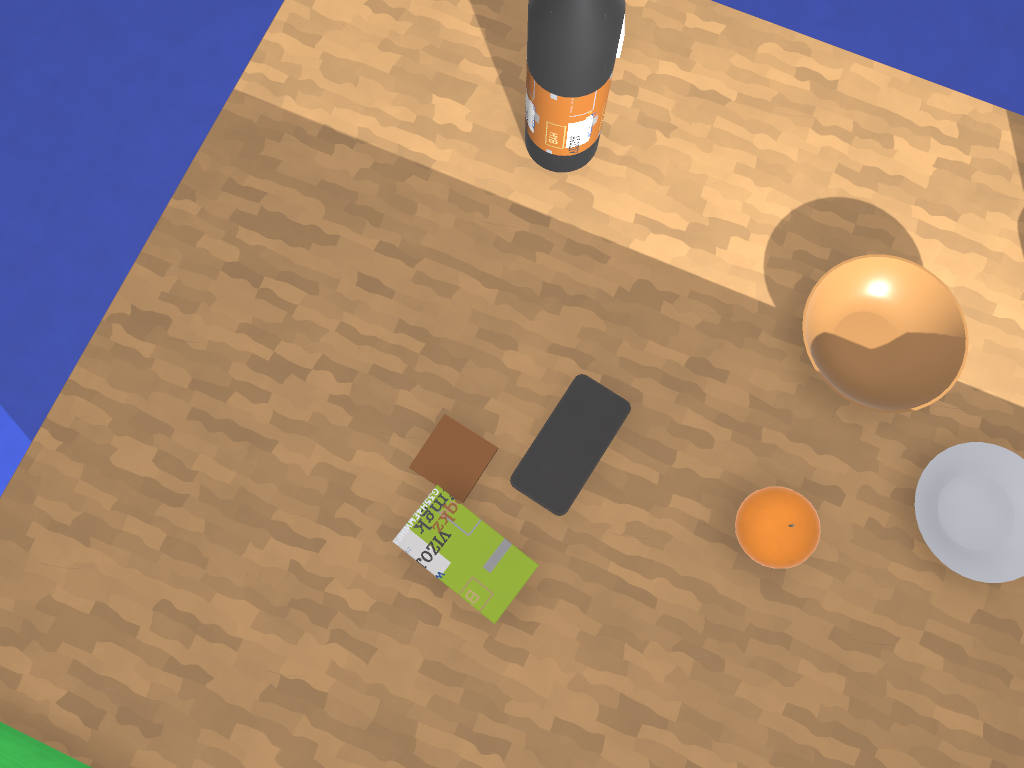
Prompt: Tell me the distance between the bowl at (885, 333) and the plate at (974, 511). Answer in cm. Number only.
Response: 21.1

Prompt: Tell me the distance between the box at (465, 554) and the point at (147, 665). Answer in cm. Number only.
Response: 35.4

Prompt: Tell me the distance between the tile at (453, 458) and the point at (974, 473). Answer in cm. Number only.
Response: 56.1

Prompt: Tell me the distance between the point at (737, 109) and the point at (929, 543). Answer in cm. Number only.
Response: 53.7

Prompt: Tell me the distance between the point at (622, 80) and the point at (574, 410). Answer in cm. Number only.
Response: 41.4

